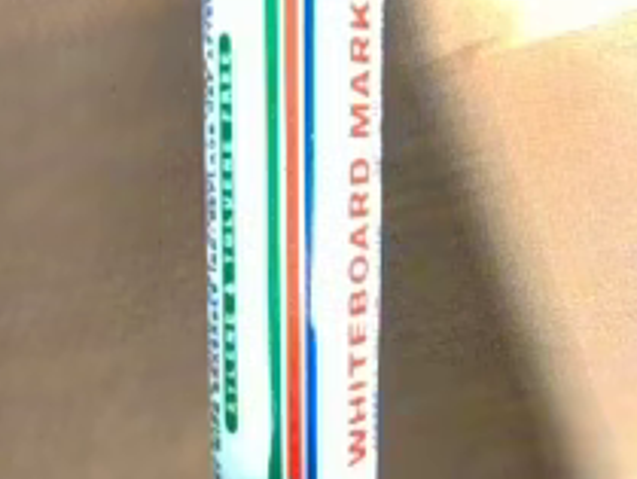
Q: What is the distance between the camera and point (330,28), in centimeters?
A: Roughly 7.6 cm.
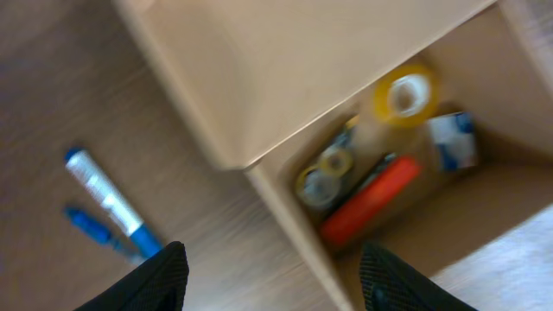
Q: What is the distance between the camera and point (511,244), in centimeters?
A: Roughly 28.4 cm.
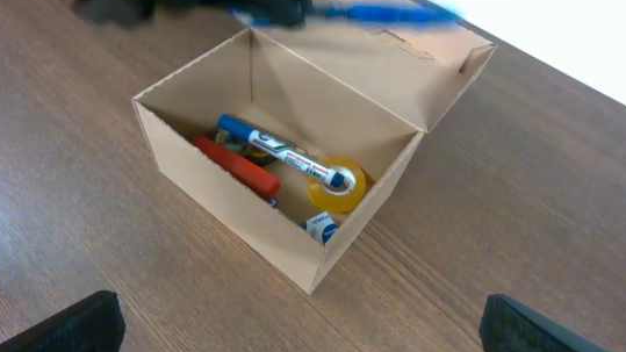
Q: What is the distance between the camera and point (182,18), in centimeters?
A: Roughly 50.5 cm.
